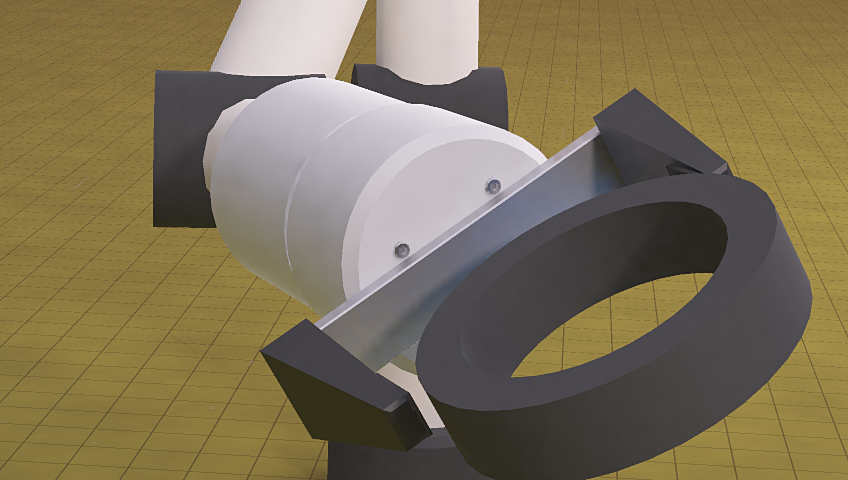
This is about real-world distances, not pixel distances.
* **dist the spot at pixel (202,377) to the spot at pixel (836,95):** 131.4 cm
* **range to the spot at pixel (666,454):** 104.4 cm
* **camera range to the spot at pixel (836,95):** 231.4 cm
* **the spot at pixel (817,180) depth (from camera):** 180.1 cm
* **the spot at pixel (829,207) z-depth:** 168.5 cm
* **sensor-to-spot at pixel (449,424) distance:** 55.6 cm
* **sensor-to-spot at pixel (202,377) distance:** 114.5 cm
